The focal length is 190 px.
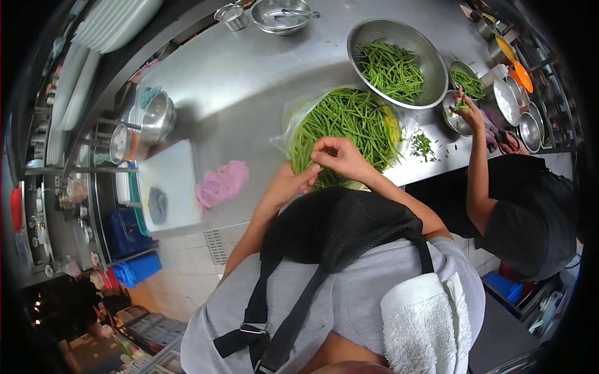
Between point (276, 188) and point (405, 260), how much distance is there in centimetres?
27.9

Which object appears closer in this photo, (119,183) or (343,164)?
(343,164)

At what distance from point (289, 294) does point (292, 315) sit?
3.0cm

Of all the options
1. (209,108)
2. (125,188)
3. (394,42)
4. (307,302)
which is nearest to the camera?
(307,302)

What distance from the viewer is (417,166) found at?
54.1 centimetres

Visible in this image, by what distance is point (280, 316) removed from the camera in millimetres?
166

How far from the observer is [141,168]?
0.766 metres

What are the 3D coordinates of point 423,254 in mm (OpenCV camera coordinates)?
(146, 74, 175)

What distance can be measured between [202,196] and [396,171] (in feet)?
2.228

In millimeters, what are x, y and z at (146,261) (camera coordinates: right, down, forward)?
(-1901, 918, 1774)

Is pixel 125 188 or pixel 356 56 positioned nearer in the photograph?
pixel 356 56

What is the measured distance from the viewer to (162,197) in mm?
707

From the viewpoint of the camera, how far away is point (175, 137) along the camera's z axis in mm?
729

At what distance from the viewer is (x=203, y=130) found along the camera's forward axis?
68.8 centimetres

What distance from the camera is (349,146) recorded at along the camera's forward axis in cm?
36.1

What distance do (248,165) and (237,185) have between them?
80mm

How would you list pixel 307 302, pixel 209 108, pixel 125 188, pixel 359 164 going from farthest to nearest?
pixel 125 188 > pixel 209 108 > pixel 359 164 > pixel 307 302

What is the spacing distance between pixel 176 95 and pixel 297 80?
0.634 metres

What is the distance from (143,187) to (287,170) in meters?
0.827

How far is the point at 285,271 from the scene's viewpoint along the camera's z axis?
224mm

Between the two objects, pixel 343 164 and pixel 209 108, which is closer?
pixel 343 164

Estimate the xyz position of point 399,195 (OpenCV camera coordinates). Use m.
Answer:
(0.212, 0.012, 0.353)

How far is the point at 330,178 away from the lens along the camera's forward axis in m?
0.544
